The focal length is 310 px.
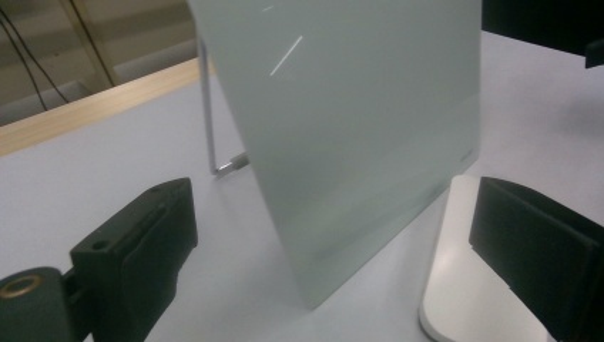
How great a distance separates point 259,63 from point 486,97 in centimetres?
34.3

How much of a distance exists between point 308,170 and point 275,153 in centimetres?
2.4

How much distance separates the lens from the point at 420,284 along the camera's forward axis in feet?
0.68

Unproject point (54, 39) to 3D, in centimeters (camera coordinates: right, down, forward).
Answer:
(-89.1, -47.6, 110.5)

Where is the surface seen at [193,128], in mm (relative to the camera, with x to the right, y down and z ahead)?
(-115, -45, 326)

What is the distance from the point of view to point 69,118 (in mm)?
374

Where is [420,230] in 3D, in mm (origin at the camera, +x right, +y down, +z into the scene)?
(92, 45, 238)

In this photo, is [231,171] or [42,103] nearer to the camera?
[231,171]

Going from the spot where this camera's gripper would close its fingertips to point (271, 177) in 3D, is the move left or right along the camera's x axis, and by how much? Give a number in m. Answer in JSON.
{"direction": "left", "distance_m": 0.024}

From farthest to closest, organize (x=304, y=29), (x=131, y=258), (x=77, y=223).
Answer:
1. (x=77, y=223)
2. (x=304, y=29)
3. (x=131, y=258)

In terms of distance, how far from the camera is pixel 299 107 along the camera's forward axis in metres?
0.15

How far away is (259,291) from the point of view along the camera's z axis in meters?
0.20

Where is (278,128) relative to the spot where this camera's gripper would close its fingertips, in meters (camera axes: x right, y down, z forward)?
(-0.021, -0.027, 0.030)

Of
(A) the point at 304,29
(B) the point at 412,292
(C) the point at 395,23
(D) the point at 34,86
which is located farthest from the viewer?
(D) the point at 34,86

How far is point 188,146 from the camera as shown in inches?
12.07

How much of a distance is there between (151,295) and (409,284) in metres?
0.18

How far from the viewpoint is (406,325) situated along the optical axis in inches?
7.41

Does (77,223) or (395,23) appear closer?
(395,23)

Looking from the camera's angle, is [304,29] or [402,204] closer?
[304,29]

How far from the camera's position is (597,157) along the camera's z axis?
0.29 m

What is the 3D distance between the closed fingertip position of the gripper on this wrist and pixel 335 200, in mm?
68

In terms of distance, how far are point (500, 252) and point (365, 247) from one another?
5.30 inches

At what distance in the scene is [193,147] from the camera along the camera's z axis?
1.002 feet

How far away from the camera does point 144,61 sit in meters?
1.38

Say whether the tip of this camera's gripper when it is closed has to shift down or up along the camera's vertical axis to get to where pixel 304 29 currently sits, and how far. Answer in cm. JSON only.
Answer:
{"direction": "up", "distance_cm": 7.1}

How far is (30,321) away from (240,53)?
0.10 m

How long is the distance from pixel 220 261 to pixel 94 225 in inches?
4.26
